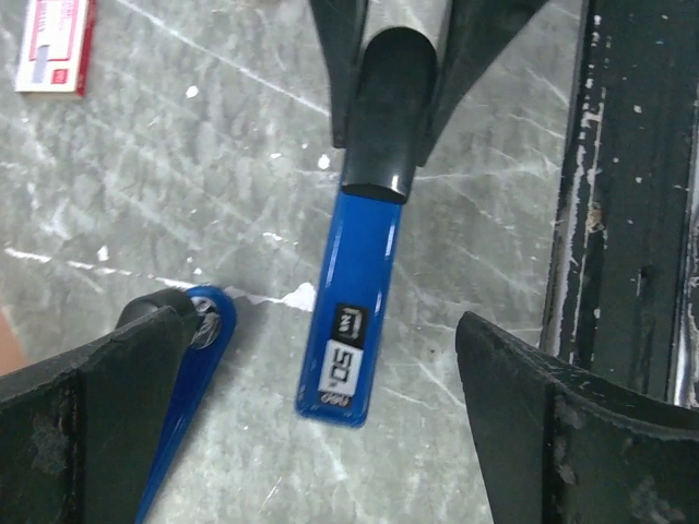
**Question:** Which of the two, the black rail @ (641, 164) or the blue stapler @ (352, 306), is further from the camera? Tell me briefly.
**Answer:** The black rail, it's more distant.

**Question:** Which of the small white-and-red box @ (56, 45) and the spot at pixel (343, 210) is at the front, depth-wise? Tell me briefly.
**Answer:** The spot at pixel (343, 210) is closer to the camera.

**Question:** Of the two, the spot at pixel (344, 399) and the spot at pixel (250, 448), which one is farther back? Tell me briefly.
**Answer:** The spot at pixel (250, 448) is further.

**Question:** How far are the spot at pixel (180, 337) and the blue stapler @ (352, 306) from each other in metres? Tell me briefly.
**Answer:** It's about 0.060 meters.

